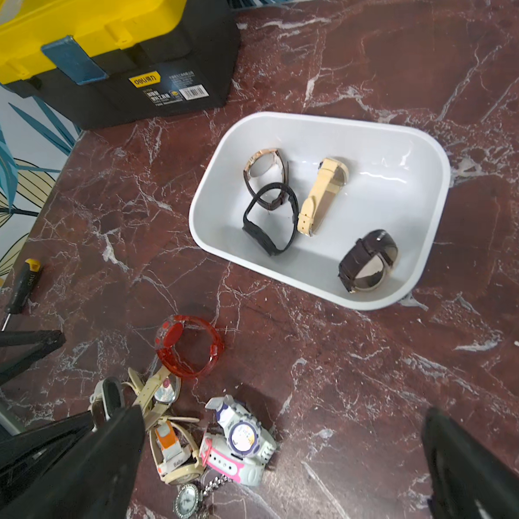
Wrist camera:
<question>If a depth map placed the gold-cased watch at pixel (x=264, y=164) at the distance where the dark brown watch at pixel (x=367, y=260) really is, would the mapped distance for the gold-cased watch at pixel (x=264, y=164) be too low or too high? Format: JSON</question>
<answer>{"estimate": "too low"}</answer>
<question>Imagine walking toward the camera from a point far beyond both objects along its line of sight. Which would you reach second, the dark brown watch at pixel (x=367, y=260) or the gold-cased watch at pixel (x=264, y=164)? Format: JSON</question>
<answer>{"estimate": "the dark brown watch"}</answer>
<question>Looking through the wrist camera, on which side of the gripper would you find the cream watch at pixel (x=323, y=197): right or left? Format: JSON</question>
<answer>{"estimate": "right"}</answer>
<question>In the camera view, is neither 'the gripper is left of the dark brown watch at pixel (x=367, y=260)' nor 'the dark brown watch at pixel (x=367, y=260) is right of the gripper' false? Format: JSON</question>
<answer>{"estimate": "yes"}</answer>
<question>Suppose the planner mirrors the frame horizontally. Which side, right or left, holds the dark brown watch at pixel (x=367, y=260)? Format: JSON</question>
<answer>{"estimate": "left"}</answer>
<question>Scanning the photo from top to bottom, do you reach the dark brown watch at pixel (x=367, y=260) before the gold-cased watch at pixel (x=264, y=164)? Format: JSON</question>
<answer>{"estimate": "no"}</answer>
